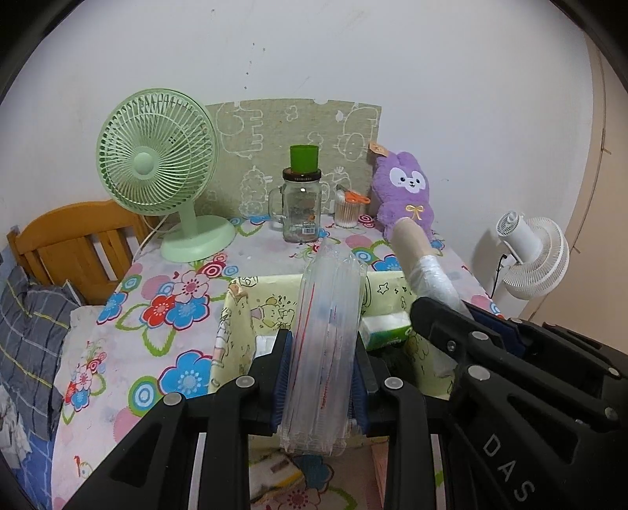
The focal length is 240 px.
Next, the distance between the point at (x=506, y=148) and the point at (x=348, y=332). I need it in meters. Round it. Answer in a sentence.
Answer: The distance of the point at (x=506, y=148) from the point at (x=348, y=332) is about 0.81 metres.
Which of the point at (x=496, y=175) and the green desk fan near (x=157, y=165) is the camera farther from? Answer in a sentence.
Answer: Depth comparison of the point at (x=496, y=175) and the green desk fan near (x=157, y=165): the farther is the point at (x=496, y=175).
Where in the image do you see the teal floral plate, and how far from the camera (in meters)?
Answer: This photo doesn't show any teal floral plate.
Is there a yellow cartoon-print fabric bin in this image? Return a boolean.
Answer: True
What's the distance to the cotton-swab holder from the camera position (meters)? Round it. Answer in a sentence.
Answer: In this image, the depth of the cotton-swab holder is roughly 0.51 metres.
